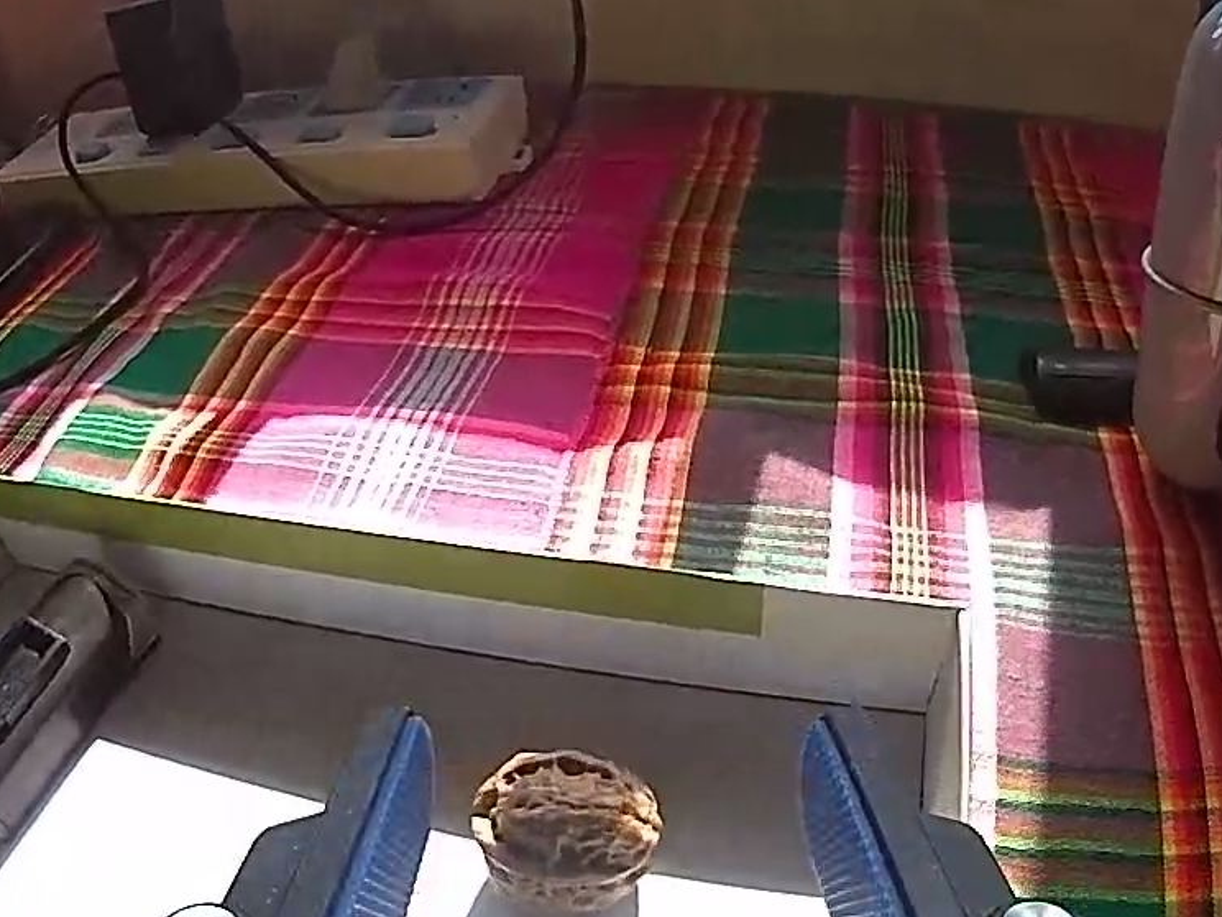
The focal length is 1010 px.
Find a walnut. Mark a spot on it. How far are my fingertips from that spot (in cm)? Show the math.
Where the fingertips would meet: pixel (615, 760), depth: about 12.9 cm
Walnut: pixel (564, 830), depth: about 16.0 cm
Forward = object depth - fingertip depth = 16.0 - 12.9 = 3.1 cm
Right of the fingertips: about -0.8 cm
Down from the fingertips: about 2.1 cm
Total distance = sqrt(forward^2 + right^2 + down^2) = sqrt(3.1^2 + (-0.8)^2 + 2.1^2) = 3.8 cm
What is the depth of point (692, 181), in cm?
38.2
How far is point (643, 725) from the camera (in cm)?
20.1
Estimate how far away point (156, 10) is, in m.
0.368
